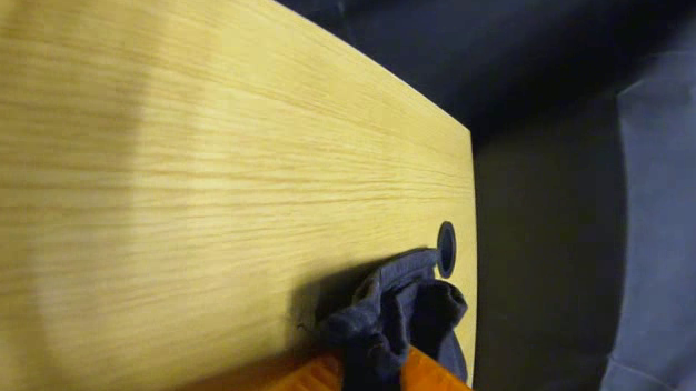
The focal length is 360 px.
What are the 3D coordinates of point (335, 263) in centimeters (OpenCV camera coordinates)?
(-0.7, 3.8, 17.1)

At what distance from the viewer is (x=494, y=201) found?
1.331 feet

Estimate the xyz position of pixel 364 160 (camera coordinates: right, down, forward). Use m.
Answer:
(0.009, -0.023, 0.200)

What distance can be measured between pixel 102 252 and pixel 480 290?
425 mm

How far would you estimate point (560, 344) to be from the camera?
328 millimetres

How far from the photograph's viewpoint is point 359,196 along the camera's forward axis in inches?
7.63

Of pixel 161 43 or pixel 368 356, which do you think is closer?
pixel 161 43

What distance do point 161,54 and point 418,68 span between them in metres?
0.419

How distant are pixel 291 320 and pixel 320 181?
0.073 meters

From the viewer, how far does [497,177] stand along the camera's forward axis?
1.324ft

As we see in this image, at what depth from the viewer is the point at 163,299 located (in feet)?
0.313

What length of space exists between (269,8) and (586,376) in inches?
19.29

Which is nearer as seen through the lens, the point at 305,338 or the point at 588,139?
the point at 305,338

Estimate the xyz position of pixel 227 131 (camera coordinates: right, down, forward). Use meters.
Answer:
(-0.044, -0.026, 0.122)

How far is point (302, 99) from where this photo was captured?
0.517 feet

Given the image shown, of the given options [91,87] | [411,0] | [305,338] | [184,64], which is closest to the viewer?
[91,87]

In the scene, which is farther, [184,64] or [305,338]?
[305,338]

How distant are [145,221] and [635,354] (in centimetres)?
46.4

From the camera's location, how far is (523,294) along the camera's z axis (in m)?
0.370

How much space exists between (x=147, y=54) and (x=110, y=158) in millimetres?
38

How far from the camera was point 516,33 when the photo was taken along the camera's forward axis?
36.3 centimetres

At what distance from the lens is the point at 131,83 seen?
3.46 inches

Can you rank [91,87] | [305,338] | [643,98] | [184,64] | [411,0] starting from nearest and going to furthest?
[91,87] → [184,64] → [305,338] → [643,98] → [411,0]
